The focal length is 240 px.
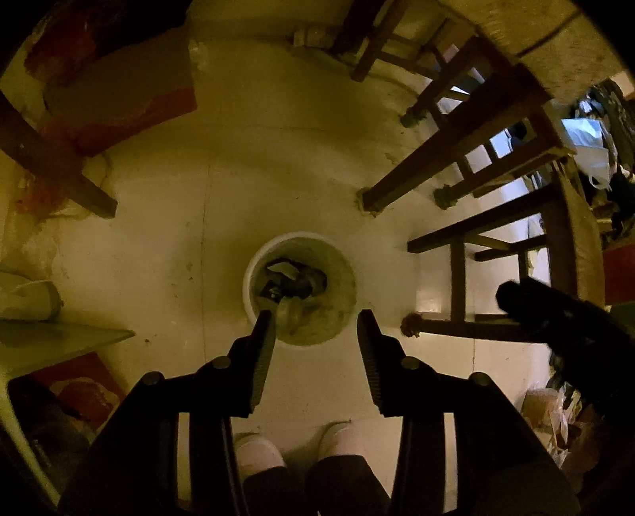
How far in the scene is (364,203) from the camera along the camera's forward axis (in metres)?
0.564

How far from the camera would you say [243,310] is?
0.455m

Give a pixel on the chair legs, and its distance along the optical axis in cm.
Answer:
(448, 158), 31.8 cm

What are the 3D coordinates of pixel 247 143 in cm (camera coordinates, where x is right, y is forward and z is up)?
(-16.3, 50.8, 26.1)

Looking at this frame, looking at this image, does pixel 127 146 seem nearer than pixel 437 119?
Yes

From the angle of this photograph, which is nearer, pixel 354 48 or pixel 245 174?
pixel 245 174

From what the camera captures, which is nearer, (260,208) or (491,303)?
(260,208)

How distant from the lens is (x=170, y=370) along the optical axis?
389mm

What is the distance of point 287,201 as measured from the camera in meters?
0.514

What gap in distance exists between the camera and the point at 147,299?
0.398 metres

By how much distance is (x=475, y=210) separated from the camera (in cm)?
69.5

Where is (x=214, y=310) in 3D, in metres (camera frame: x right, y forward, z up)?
(-0.201, 0.438, -0.106)

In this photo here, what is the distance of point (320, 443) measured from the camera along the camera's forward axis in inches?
17.63

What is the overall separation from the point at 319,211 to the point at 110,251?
482 mm

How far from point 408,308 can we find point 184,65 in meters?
0.782

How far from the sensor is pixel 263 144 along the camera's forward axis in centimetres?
51.9

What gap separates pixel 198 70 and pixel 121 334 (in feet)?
2.377

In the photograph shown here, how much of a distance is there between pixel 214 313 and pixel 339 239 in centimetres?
30.8
